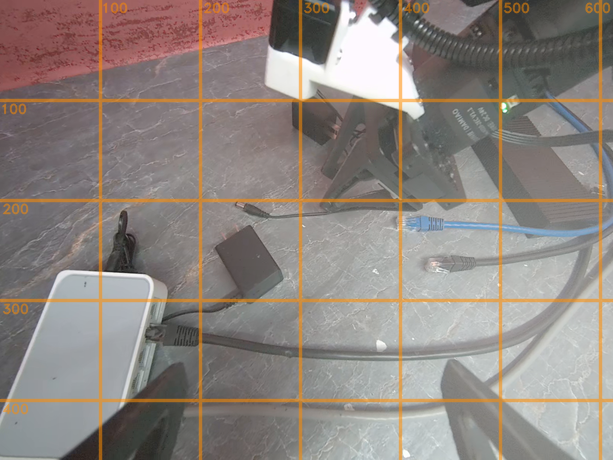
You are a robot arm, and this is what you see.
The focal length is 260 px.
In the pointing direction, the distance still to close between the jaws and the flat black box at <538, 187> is nineteen centimetres.
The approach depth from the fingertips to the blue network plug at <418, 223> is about seventeen centimetres.
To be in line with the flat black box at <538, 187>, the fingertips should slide twenty-three centimetres right.
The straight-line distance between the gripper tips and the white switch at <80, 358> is seventeen centimetres.
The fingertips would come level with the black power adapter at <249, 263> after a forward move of eleven centimetres.
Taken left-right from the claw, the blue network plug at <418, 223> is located eleven centimetres right.
